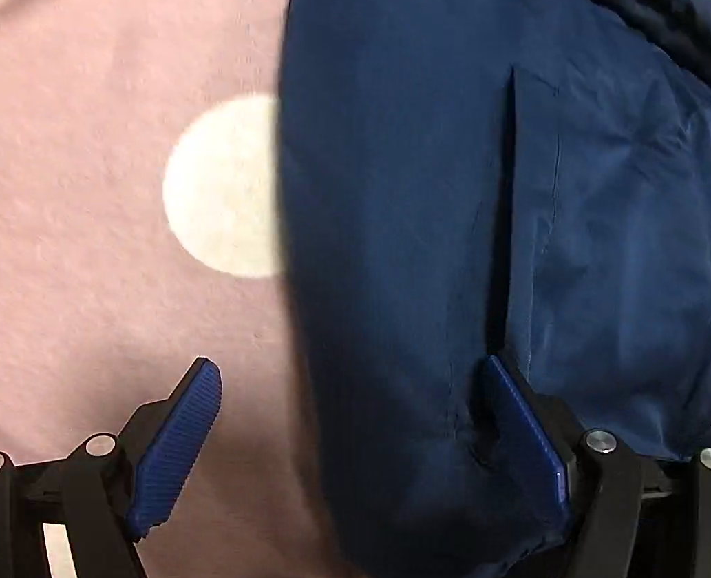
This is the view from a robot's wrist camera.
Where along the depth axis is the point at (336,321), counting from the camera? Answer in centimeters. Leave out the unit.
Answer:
13.5
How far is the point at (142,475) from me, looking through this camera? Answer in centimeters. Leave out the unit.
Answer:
6.6
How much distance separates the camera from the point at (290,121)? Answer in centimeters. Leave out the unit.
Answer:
13.8
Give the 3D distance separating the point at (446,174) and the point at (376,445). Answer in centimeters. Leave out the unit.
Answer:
9.3
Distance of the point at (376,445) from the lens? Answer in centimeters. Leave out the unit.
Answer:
13.2
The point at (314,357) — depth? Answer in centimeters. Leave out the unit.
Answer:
13.6
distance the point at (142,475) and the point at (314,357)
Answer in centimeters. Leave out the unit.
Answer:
7.6
